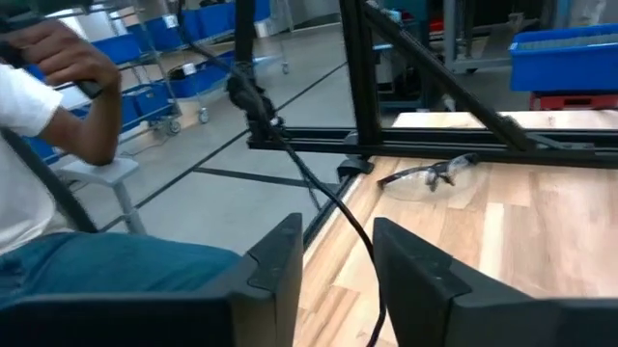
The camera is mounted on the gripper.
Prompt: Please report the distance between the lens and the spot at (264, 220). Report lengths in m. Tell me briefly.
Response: The depth of the spot at (264, 220) is 1.70 metres.

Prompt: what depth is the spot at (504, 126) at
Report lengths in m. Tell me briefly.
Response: The spot at (504, 126) is at a depth of 0.42 metres.

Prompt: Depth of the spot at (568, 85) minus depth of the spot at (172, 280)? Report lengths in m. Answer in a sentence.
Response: The depth of the spot at (568, 85) minus the depth of the spot at (172, 280) comes out to 0.87 metres.

